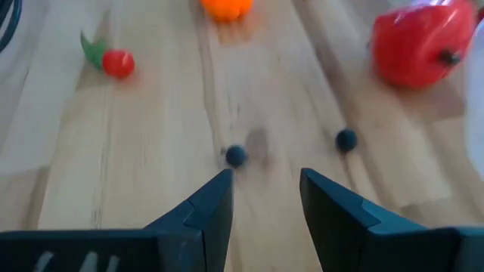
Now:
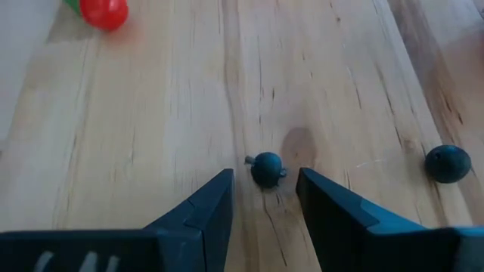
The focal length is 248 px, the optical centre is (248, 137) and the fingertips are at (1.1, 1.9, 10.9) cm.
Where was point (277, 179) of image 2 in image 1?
[243, 162]
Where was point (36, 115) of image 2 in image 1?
[72, 141]
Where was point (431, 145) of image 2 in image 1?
[339, 130]
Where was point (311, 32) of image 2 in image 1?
[261, 66]
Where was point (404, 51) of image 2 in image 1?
[322, 76]
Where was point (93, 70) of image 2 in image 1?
[112, 106]
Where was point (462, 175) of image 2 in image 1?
[356, 145]
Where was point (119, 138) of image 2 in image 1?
[134, 151]
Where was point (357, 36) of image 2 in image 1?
[291, 68]
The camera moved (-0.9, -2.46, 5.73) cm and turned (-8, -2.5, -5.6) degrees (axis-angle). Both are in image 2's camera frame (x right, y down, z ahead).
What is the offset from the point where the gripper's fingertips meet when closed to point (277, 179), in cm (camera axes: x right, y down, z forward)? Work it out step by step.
Match in image 1: (243, 162)
Lens distortion: small
Without the rotation = (243, 162) rotated by (8, 2.5, 5.6) degrees = (253, 127)
Shift in y = 127 - 179 = -52 px
Pixels from centre = 127 - 137 = -10 px
Depth = (focal length × move down - pixels from centre × move ahead) / shift = (248 × (-2.46) - (-10) × 5.73) / (-52) = (-610.08 - (-57.3)) / (-52) = -552.78 / (-52) = 10.6 cm
Right of the camera = (x - centre x) × depth / focal length = (277 - 248) × 10.6 / 248 = 1.2 cm
Down from the camera = (y - centre y) × depth / focal length = (179 - 137) × 10.6 / 248 = 1.8 cm
From the fingertips = (right, down, depth) - fingertips = (1.2, 1.8, 10.6) - (1.1, 1.9, 10.9) = (0.1, -0.1, -0.3) cm
If I closed now, would that point be between the fingertips? yes
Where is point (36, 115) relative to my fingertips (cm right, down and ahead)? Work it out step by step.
Match in image 1: (72, 141)
Lens distortion: small
Without the rotation = (72, 141) rotated by (8, 2.5, 5.6) degrees = (88, 90)
Shift in x = 88 - 36 = 52 px
Pixels from centre = 88 - 248 = -160 px
Depth = (focal length × move right - pixels from centre × move ahead) / shift = (248 × (-0.9) - (-160) × 5.73) / 52 = (-223.2 - (-916.8)) / 52 = 693.6 / 52 = 13.3 cm
Right of the camera = (x - centre x) × depth / focal length = (36 - 248) × 13.3 / 248 = -11.4 cm
Down from the camera = (y - centre y) × depth / focal length = (115 - 137) × 13.3 / 248 = -1.2 cm
From the fingertips = (right, down, depth) - fingertips = (-11.4, -1.2, 13.3) - (1.1, 1.9, 10.9) = (-12.5, -3.1, 2.4) cm
If I closed now, would that point be between the fingertips? no
